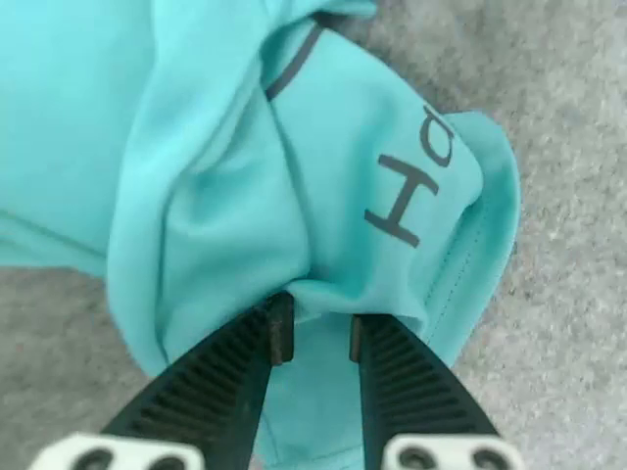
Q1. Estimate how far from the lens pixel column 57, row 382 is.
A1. Somewhere near 5.2 in.

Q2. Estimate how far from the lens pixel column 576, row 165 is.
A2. Somewhere near 6.5 in.

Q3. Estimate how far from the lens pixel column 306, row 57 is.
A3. Somewhere near 4.5 in.

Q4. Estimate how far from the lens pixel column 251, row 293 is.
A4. Somewhere near 4.9 in.

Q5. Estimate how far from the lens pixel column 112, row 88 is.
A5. Somewhere near 4.2 in.

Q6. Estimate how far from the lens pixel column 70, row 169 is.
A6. Somewhere near 4.3 in.

